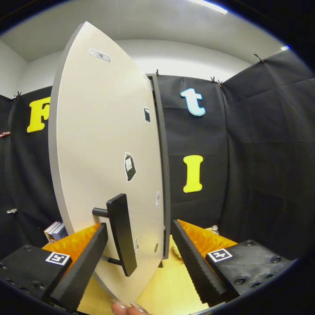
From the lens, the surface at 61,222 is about 55.1 cm away.
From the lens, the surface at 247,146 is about 86.4 cm away.
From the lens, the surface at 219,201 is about 100.1 cm away.
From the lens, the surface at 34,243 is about 60.0 cm away.
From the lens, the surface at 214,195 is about 99.4 cm away.
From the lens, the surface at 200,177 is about 97.7 cm away.
